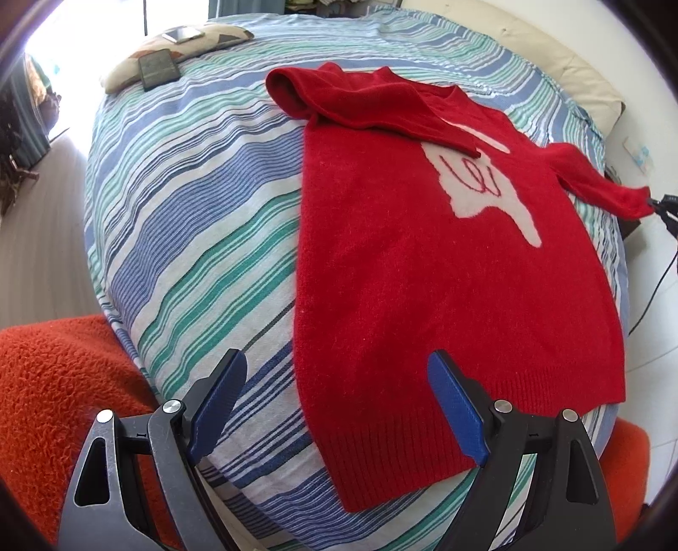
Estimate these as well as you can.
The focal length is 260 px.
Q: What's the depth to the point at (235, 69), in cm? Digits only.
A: 30.1
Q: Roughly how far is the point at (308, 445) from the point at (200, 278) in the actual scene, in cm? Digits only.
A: 11.2
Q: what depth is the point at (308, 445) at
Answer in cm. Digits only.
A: 11.3
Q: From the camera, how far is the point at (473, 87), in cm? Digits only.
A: 46.2
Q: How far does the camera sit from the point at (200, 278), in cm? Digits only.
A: 14.3
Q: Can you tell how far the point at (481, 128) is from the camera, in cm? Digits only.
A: 29.3
